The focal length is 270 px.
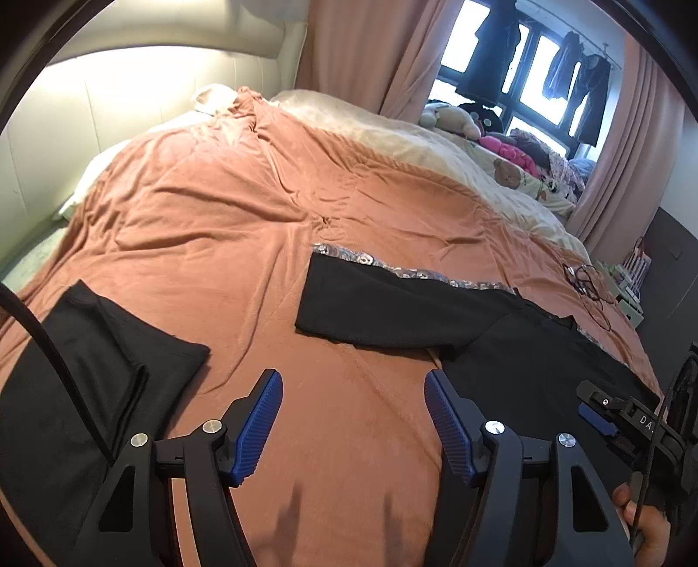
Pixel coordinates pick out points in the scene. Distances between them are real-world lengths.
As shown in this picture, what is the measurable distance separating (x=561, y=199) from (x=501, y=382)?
1589mm

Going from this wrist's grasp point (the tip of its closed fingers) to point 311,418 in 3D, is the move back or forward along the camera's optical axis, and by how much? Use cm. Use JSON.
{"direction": "forward", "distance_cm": 9.6}

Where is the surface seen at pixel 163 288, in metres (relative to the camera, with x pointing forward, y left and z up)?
(0.281, 0.234, 0.017)

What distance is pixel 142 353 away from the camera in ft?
0.667

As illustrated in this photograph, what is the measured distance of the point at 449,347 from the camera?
0.327m

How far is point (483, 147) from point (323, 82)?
95.8cm

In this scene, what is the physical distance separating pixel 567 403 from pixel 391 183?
2.216 feet

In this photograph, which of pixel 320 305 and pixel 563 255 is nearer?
pixel 320 305

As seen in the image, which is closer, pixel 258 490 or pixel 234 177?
pixel 258 490

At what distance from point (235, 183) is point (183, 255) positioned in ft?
0.541

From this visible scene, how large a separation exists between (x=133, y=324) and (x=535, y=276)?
2.653 ft

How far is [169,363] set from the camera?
0.675 feet

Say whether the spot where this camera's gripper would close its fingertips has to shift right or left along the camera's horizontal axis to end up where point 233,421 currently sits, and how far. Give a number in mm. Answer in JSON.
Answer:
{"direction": "left", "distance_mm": 38}

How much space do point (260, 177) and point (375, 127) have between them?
55.9cm

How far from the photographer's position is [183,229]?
34.3cm

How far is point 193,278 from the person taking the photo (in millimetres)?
308

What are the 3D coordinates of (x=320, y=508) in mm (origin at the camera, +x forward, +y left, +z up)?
(168, 23, -164)

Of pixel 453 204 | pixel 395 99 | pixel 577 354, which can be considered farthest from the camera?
pixel 395 99

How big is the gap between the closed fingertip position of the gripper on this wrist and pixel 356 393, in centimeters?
14.0

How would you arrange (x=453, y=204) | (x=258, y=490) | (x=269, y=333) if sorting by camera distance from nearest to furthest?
(x=258, y=490), (x=269, y=333), (x=453, y=204)

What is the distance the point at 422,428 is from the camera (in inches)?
9.50

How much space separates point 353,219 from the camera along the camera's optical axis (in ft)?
1.744

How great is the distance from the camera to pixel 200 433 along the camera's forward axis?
66 mm

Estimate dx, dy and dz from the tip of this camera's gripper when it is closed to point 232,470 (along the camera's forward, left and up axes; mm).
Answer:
(-73, 32, -11)

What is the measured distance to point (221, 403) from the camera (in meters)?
0.211

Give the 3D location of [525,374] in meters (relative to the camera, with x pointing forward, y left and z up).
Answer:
(0.320, -0.254, -0.105)
